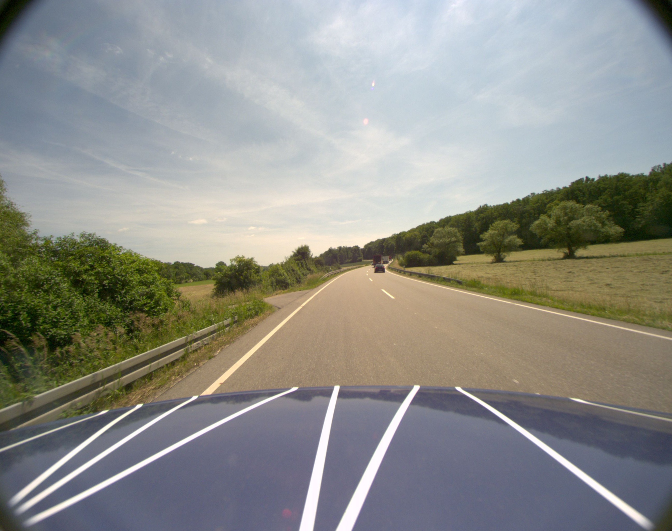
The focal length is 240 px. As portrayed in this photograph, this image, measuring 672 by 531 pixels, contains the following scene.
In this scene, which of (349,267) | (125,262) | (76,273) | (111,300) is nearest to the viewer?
(76,273)

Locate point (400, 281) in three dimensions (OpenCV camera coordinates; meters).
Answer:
(5.62, 1.21, 20.97)

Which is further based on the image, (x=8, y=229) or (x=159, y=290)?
(x=8, y=229)

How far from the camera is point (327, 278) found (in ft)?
83.8

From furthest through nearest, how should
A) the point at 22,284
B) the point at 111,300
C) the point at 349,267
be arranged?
the point at 349,267, the point at 111,300, the point at 22,284

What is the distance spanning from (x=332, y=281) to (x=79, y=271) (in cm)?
1828

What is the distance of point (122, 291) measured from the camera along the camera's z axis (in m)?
7.20

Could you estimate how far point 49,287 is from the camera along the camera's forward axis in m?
5.46

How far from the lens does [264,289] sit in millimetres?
20369

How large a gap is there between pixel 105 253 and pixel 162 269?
261cm

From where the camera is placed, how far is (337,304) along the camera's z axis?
994 cm

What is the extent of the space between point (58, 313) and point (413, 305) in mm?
10008

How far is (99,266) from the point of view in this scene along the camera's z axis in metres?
6.95

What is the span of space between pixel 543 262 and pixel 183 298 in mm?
64739

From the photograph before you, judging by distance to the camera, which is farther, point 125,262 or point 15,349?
point 125,262

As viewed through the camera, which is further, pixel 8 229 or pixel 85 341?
pixel 8 229

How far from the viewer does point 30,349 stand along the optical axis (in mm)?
4685

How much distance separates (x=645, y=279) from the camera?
2113cm

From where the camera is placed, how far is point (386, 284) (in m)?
18.7

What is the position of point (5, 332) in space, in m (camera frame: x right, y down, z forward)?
(-6.34, 1.22, 4.52)

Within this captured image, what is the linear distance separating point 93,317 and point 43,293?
117 centimetres

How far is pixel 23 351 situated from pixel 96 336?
1390 mm

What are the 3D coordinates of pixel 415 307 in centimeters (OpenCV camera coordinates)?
(294, 146, 882)
